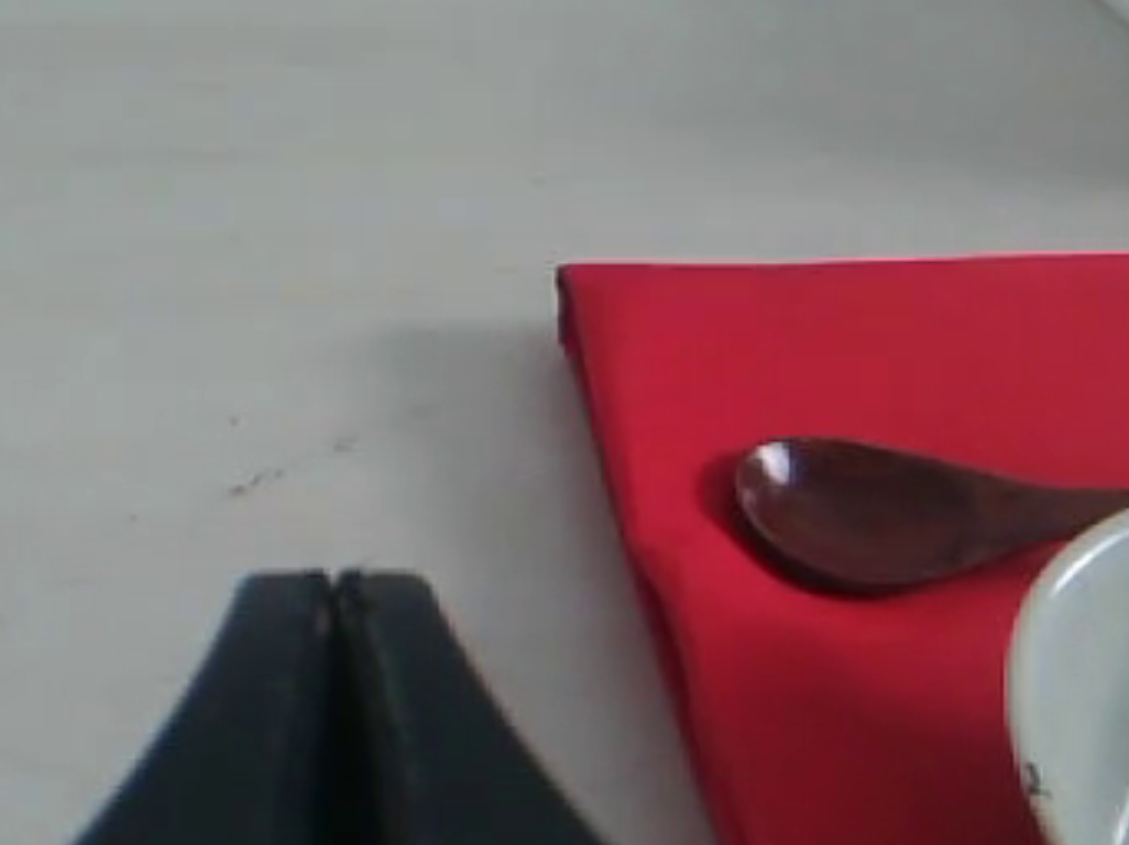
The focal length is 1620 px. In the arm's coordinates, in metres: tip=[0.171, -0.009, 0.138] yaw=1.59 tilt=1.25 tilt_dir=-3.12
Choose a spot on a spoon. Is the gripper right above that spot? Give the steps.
Spoon: pixel (873, 519)
Going straight down, the gripper lands: below the image
Gap right in the image ≈ 0.112 m
Gap up in the image ≈ 0.163 m
Image right, in the arm's axes = (cos(yaw), sin(yaw)) = (cos(1.59), sin(1.59)) = (-0.019, 1.000)
Image up, in the arm's axes = (-sin(yaw), cos(yaw)) = (-1.000, -0.019)
Move = gap right × image right + gap up × image up = 0.112 × (-0.019, 1.000) + 0.163 × (-1.000, -0.019) = (-0.165, 0.109) m
Goal = tip + move = (0.171, -0.009) + (-0.165, 0.109) = (0.006, 0.100) m
Length of the move = √((-0.165)² + 0.109²) = 0.198 m
Lined up (within 0.02 m)? 0.198 ≥ 0.02, so no
